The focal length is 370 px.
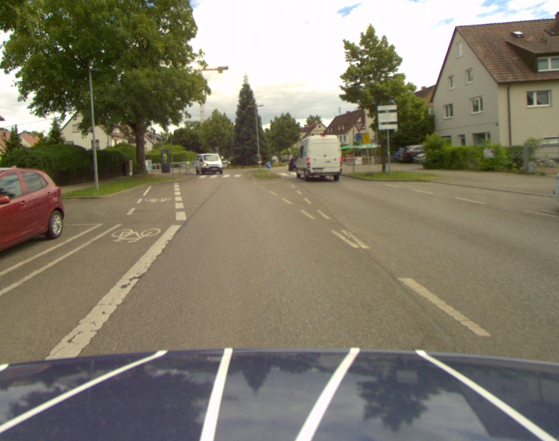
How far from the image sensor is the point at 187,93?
2197 centimetres

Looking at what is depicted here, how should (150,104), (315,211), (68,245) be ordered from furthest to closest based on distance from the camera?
(150,104) → (315,211) → (68,245)

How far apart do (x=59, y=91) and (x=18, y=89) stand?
2304 mm

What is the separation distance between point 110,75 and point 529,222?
21427 mm

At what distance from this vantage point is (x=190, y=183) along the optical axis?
23292 mm

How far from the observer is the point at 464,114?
36.1m

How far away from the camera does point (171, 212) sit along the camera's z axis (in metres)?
11.4

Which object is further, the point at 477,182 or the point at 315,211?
the point at 477,182

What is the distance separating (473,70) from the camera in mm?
34070

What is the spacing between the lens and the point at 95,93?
20.4 metres

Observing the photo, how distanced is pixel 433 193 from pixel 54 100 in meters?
22.2

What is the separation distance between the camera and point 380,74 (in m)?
24.1

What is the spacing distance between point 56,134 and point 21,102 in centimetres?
1762

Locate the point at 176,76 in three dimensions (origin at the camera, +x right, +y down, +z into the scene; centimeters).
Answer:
(-661, -906, 2191)

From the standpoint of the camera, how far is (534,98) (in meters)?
34.8

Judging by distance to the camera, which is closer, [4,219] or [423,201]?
[4,219]

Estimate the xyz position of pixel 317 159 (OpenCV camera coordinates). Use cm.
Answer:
(192, -336, 2057)

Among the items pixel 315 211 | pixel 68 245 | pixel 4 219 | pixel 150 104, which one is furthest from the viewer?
pixel 150 104

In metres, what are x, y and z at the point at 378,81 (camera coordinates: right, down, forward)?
(5.85, -8.46, 22.74)

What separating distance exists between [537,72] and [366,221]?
3012 centimetres

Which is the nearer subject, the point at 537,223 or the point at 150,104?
the point at 537,223

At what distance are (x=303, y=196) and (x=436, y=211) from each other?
540 cm

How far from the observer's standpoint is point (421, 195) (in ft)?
48.3
